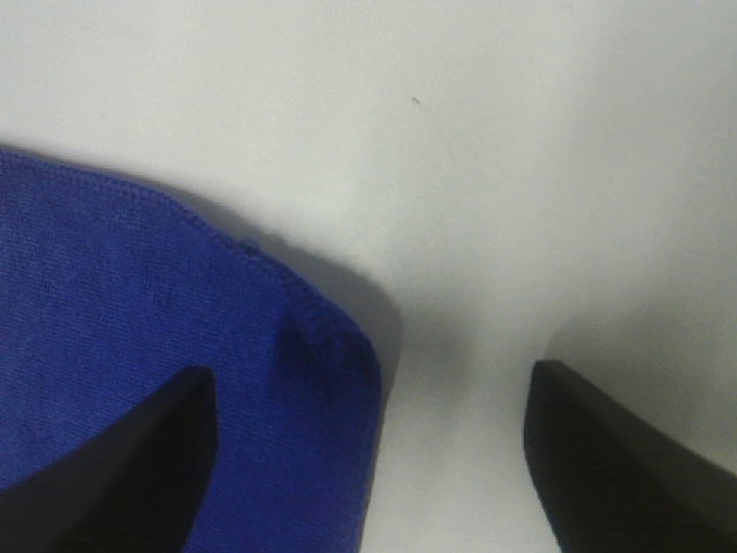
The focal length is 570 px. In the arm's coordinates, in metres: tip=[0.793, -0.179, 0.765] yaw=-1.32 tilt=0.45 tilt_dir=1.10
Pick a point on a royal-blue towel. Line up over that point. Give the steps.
Royal-blue towel: pixel (123, 293)
Going straight down, the gripper lands at: (377, 398)
Gap right in the picture ~ -0.065 m
Gap up in the picture ~ 0.020 m
Picture right, in the arm's axes = (cos(yaw), sin(yaw)) = (cos(-1.32), sin(-1.32)) = (0.248, -0.969)
Picture up, in the arm's axes = (-sin(yaw), cos(yaw)) = (0.969, 0.248)
Move = gap right * picture right + gap up * picture up = -0.065 * (0.248, -0.969) + 0.020 * (0.969, 0.248) = (0.003, 0.068) m
Goal = tip + move = (0.793, -0.179) + (0.003, 0.068) = (0.796, -0.111) m
Distance to move = sqrt(0.003**2 + 0.068**2) = 0.068 m
Lined up before moving (within 0.02 m)? 0.068 >= 0.02, so no
